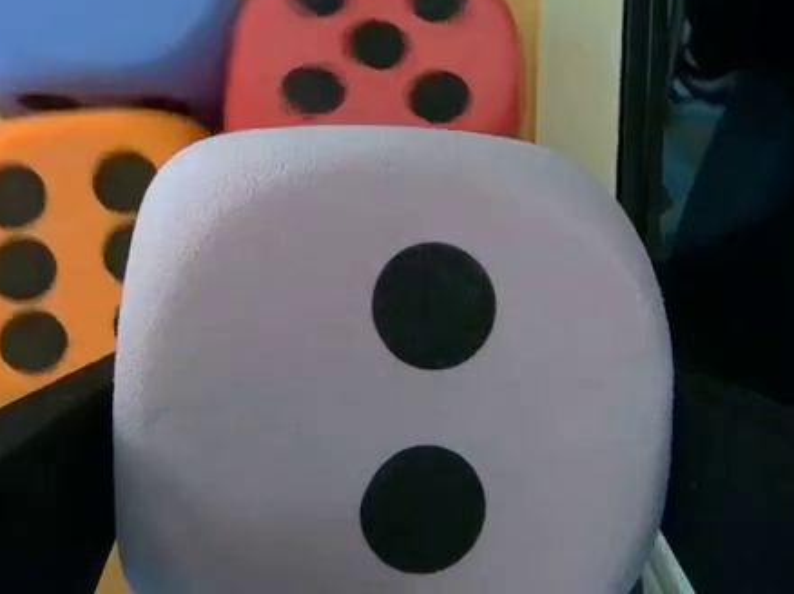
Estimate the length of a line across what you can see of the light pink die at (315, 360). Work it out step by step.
Real size ≈ 8.0 cm
Opposite edges: (116, 360), (669, 360)
Size in pixels = 669 − 116 = 553 px
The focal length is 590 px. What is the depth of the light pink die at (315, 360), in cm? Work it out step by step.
Depth = focal length × real size / size in pixels = 590 × 8.0 / 553 = 8.5 cm
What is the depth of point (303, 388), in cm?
8.2
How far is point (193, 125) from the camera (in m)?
0.168
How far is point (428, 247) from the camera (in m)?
0.083
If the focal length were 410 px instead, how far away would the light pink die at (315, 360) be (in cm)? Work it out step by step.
Depth = focal length × real size / size in pixels = 410 × 8.0 / 553 = 5.9 cm
